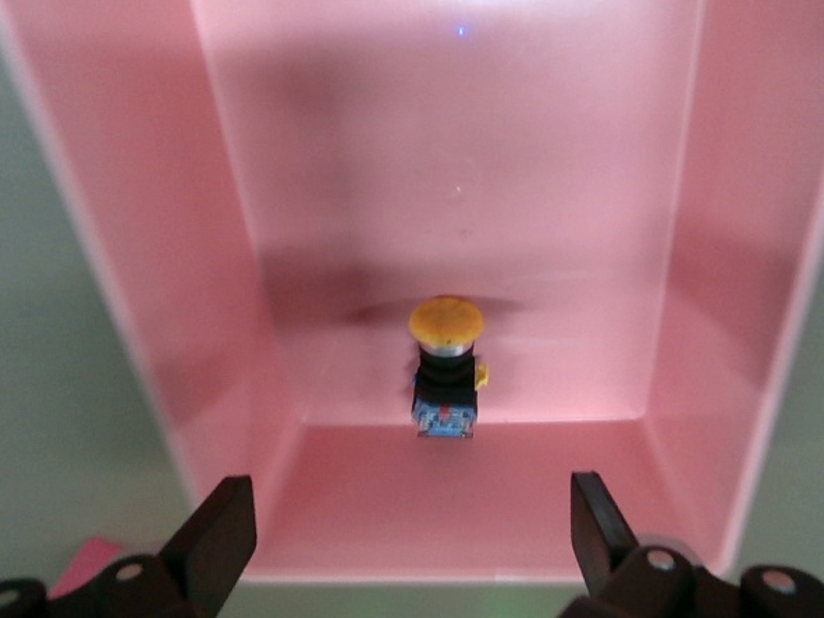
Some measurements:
In the end effector's own frame, reaching the pink bin at (595,144) takes a move of 0.081 m to the right, 0.116 m up and 0.104 m forward.
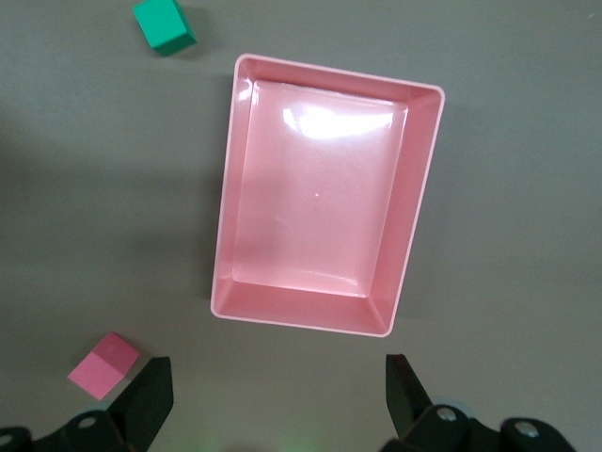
In the end effector's own frame, reaching the pink tray at (329,154) takes a move of 0.052 m to the right, 0.121 m up and 0.376 m forward.
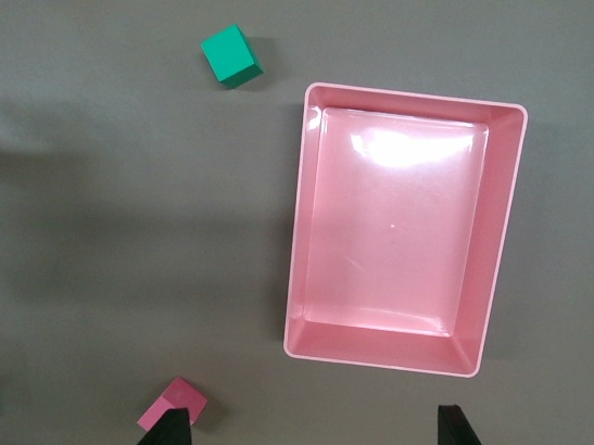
In the end effector's own frame, reaching the pink tray at (408,175) takes a move of 0.104 m to the right, 0.125 m up and 0.414 m forward.
